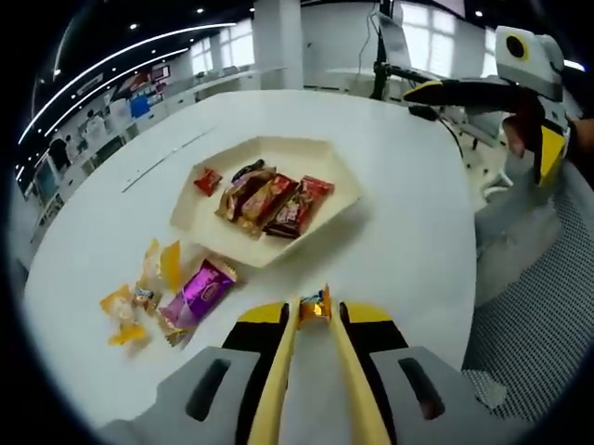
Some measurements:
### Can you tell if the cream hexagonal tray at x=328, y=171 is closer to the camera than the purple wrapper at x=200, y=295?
no

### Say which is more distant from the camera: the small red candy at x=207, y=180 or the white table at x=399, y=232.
I'd go with the small red candy.

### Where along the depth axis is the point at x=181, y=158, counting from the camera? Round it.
It's about 13 inches away.

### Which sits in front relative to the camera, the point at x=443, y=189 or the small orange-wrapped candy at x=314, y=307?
The small orange-wrapped candy at x=314, y=307 is closest.

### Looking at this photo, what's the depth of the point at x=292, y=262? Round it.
7 inches from the camera.

